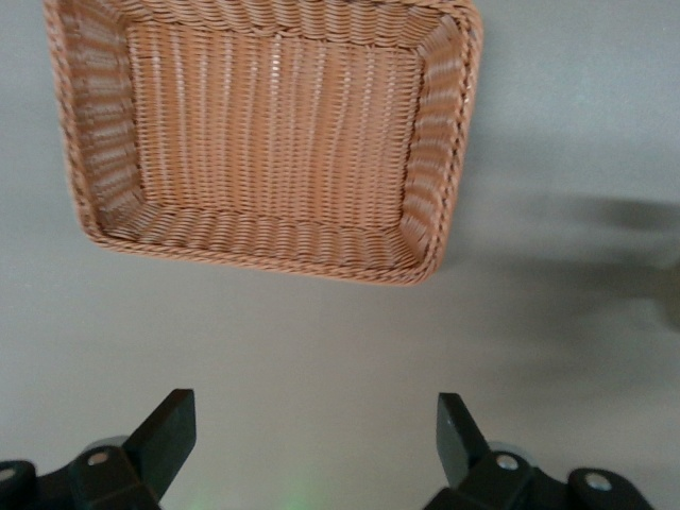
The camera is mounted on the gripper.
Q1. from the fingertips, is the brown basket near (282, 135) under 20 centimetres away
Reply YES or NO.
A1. NO

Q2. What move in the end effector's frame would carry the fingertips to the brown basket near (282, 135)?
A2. 5.1 centimetres left; 16.3 centimetres up; 25.7 centimetres forward

